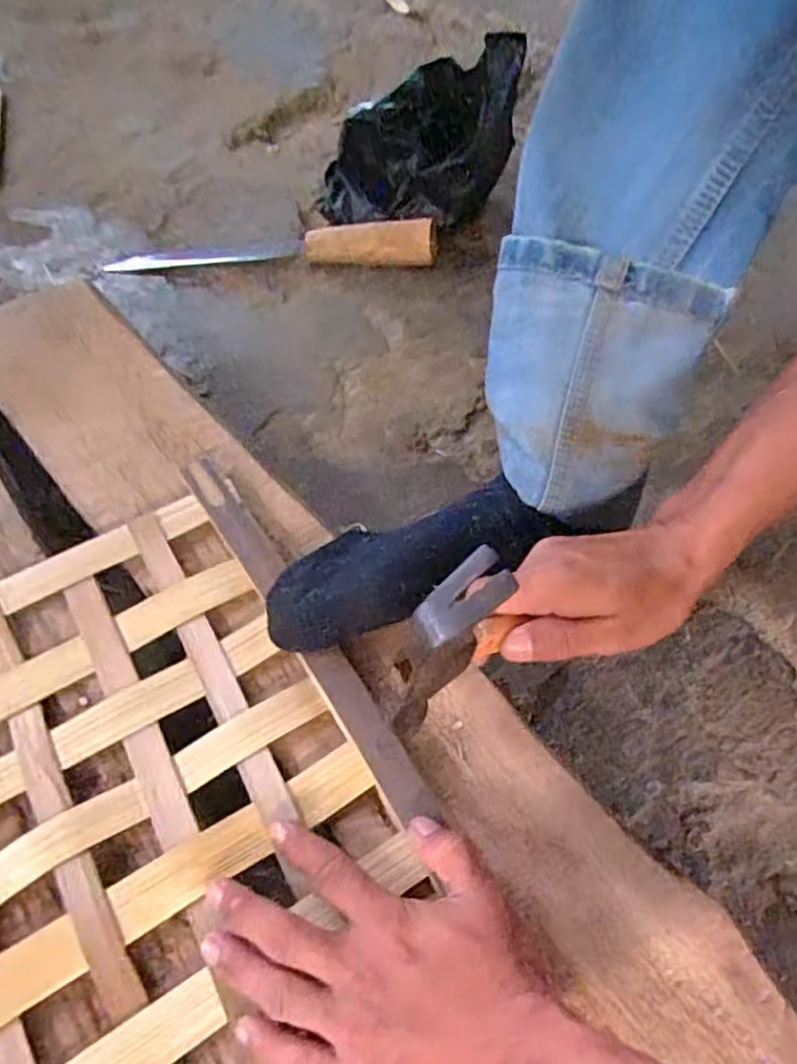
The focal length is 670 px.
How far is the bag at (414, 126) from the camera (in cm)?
69.0
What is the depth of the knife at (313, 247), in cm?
67.3
